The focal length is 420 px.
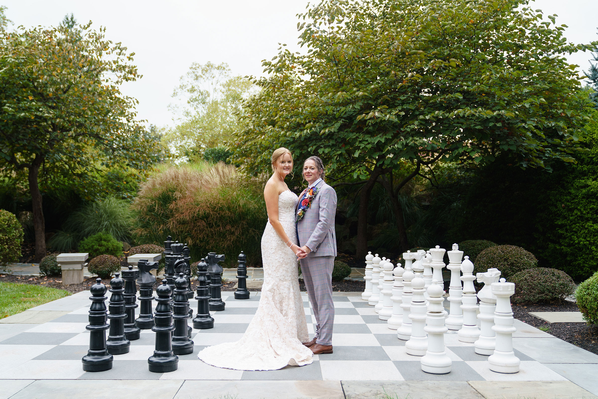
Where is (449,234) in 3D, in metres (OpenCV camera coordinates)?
(3.51, 0.83, 9.77)

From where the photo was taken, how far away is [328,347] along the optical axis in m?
3.54

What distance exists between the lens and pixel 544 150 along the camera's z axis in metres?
7.43

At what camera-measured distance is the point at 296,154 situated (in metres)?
7.15

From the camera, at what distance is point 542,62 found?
7.43 m

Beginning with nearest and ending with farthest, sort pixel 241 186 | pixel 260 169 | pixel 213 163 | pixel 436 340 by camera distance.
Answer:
1. pixel 436 340
2. pixel 260 169
3. pixel 241 186
4. pixel 213 163

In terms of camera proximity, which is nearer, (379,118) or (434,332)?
(434,332)

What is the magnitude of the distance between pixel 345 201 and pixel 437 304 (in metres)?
9.43

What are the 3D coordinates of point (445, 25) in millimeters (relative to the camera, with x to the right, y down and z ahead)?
(2441, -2901, 6957)

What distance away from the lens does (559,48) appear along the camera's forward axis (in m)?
7.51

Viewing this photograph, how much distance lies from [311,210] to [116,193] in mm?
10178

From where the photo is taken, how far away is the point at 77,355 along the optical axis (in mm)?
3486

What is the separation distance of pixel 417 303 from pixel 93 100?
29.4ft

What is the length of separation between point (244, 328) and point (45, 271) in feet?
19.4

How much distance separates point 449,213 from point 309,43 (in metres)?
5.61

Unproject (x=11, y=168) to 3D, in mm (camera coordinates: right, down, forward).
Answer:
(-7402, -789, 10742)

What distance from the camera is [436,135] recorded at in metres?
6.77

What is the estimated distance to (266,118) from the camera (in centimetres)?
843

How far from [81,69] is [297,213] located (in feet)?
30.1

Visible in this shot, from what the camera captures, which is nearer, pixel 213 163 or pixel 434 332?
pixel 434 332

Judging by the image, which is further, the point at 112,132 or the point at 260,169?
the point at 112,132

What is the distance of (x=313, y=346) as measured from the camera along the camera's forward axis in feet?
11.7

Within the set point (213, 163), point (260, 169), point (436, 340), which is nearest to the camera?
point (436, 340)
